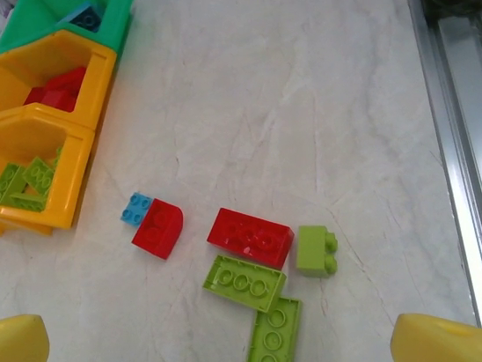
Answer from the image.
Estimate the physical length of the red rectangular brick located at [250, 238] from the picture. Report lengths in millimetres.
about 66 millimetres
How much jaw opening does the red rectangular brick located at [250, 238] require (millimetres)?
about 34 millimetres
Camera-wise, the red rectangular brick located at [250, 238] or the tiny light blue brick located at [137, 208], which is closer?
the red rectangular brick
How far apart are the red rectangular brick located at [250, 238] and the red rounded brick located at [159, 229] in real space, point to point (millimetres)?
about 88 millimetres
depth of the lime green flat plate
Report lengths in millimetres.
about 272 millimetres
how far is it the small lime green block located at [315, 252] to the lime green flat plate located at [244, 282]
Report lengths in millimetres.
about 63 millimetres
